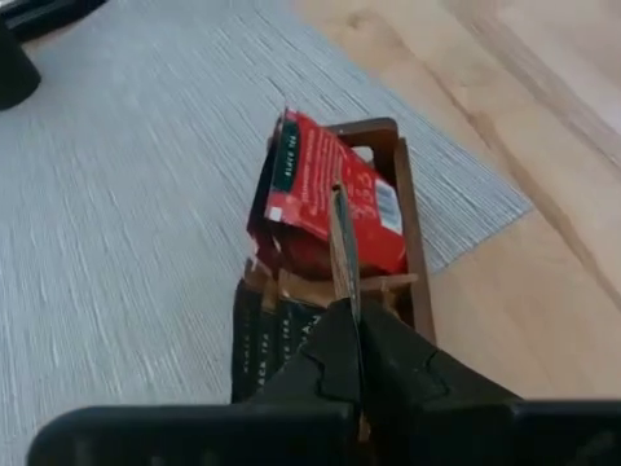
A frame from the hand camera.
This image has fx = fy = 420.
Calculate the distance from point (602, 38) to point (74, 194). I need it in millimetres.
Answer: 407 millimetres
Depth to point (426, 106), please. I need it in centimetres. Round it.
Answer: 29 centimetres
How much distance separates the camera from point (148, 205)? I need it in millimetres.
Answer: 305 millimetres
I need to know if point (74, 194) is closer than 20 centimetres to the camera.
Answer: no
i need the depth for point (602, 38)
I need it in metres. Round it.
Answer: 0.29 metres
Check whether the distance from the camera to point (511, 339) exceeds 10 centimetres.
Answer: yes
